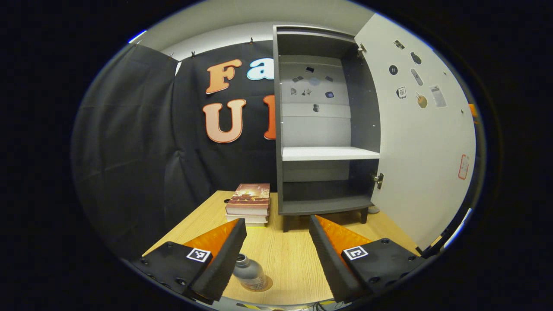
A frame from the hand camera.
Find the distance between the desk at (285, 255) and the camera.
A) 17.4 centimeters
B) 33.8 centimeters
C) 9.0 centimeters
Answer:
B)
Find the distance between the cabinet at (322, 130) and the camera.
A) 63.0 centimeters
B) 34.7 centimeters
C) 19.2 centimeters
Answer:
A)
Find the distance between the spot at (199, 144) and the camera.
A) 85.7 centimeters
B) 139.1 centimeters
C) 32.6 centimeters
D) 52.8 centimeters
Answer:
A)
Find the distance between the spot at (259, 127) and the camera.
A) 79.5 centimeters
B) 253.9 centimeters
C) 142.1 centimeters
Answer:
A)
Find the distance between the spot at (185, 185) and the camera.
A) 175.6 centimeters
B) 83.6 centimeters
Answer:
B)
Find the distance between the spot at (198, 97) and the camera.
A) 51.8 centimeters
B) 78.1 centimeters
C) 117.5 centimeters
D) 34.4 centimeters
Answer:
B)
Looking at this photo, is the spot at (224, 164) farther from the camera than the spot at (282, 90)?
A) Yes
B) No
Answer:
A)
